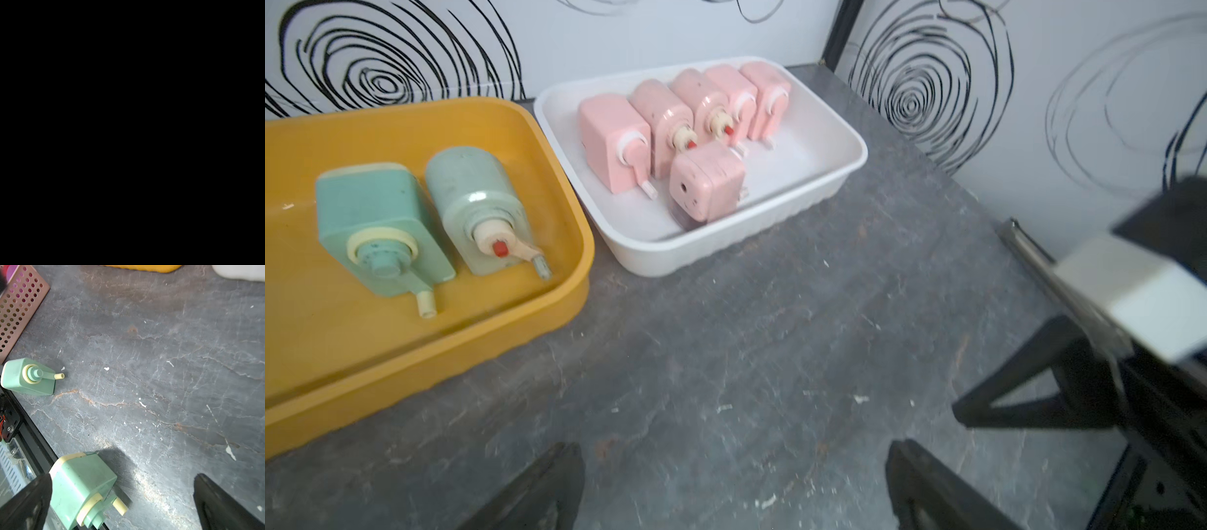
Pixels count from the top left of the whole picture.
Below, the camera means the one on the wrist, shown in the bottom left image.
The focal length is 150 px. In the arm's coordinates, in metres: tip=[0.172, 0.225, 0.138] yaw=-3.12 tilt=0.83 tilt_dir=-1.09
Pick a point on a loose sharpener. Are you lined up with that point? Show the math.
Loose sharpener: pixel (81, 488)
Going straight down, the gripper lands at: (163, 458)
Offset right in the image ≈ -0.078 m
Offset up in the image ≈ -0.025 m
Image right, in the arm's axes = (cos(yaw), sin(yaw)) = (cos(-3.12), sin(-3.12)) = (-1.000, -0.022)
Image up, in the arm's axes = (-sin(yaw), cos(yaw)) = (0.022, -1.000)
Move = offset right · image right + offset up · image up = -0.078 · (-1.000, -0.022) + (-0.025) · (0.022, -1.000) = (0.077, 0.027) m
Goal = tip + move = (0.172, 0.225) + (0.077, 0.027) = (0.249, 0.252) m
Distance to move = √(0.077² + 0.027²) = 0.082 m
Lined up (within 0.02 m)? 0.082 ≥ 0.02, so no
